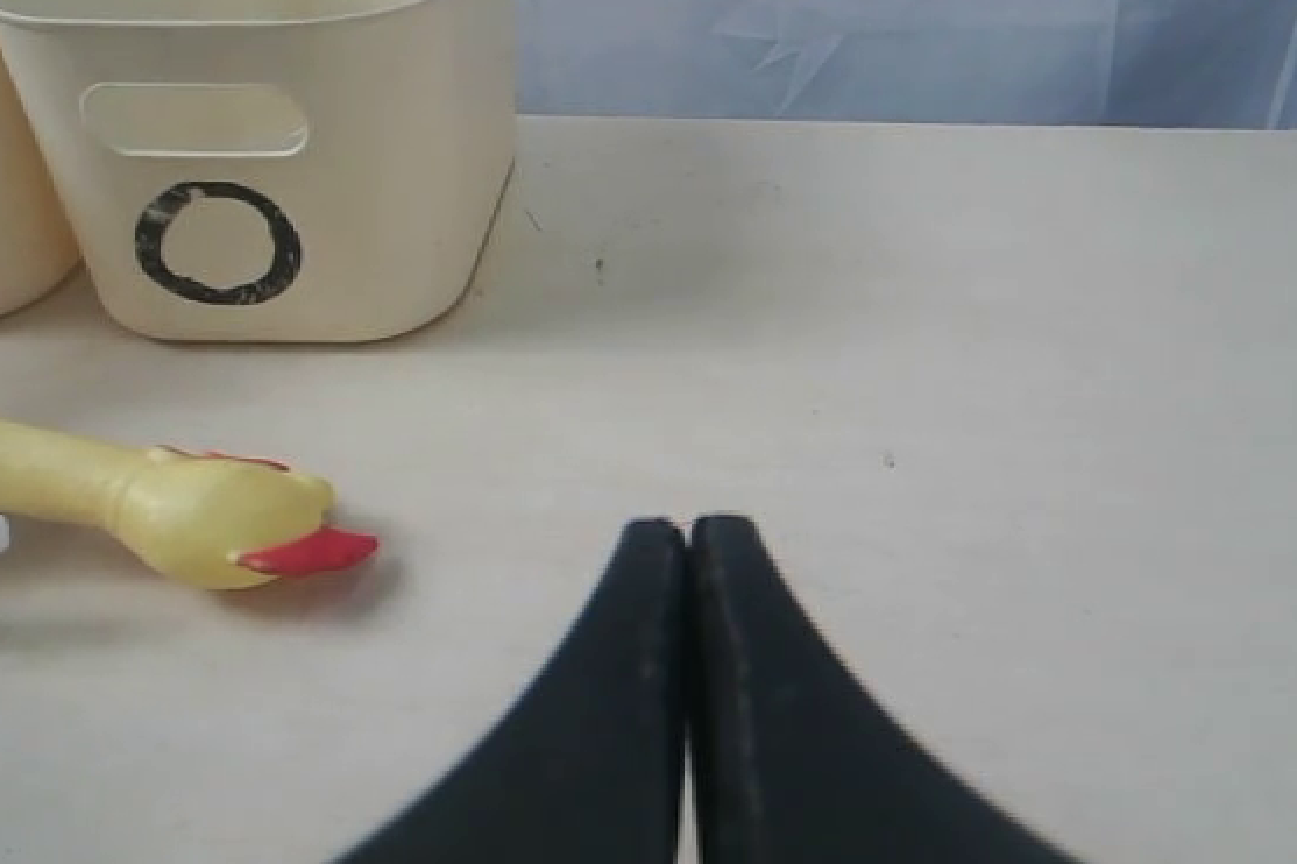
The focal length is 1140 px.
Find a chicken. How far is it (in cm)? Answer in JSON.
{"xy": [217, 522], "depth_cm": 34.9}
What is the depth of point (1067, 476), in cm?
41.6
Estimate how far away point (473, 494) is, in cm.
40.9
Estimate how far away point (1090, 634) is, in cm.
35.5
